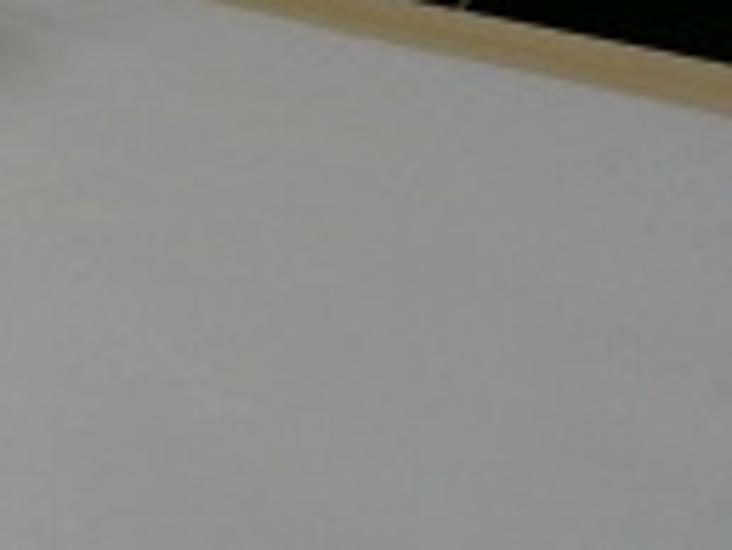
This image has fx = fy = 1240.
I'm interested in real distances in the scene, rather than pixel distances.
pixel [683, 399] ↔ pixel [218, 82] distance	20.3 cm
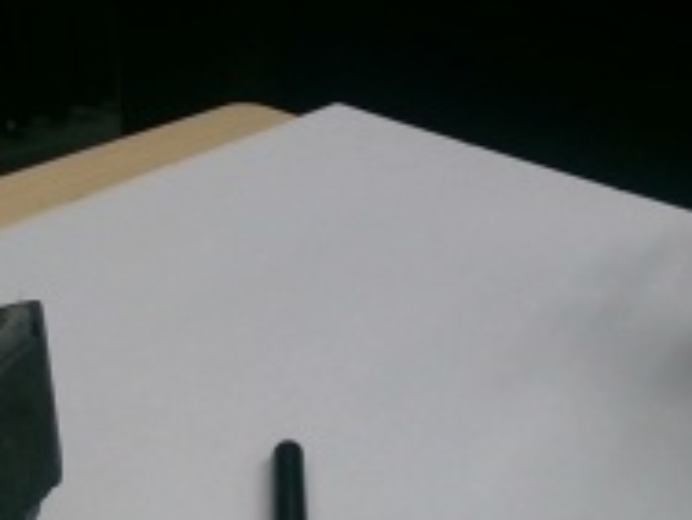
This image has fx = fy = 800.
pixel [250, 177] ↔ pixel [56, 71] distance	215.0 cm
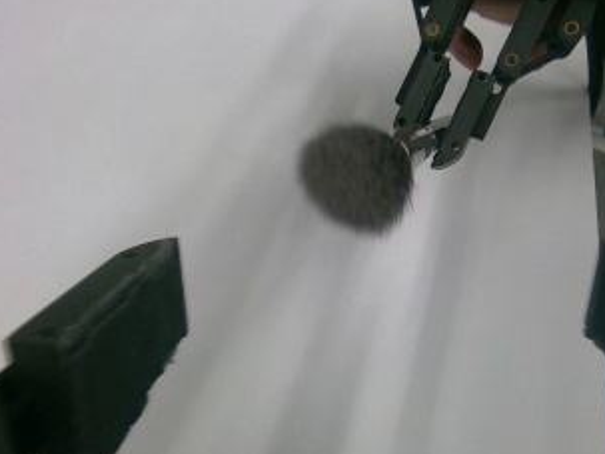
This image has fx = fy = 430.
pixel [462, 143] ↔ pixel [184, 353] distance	15.4 cm
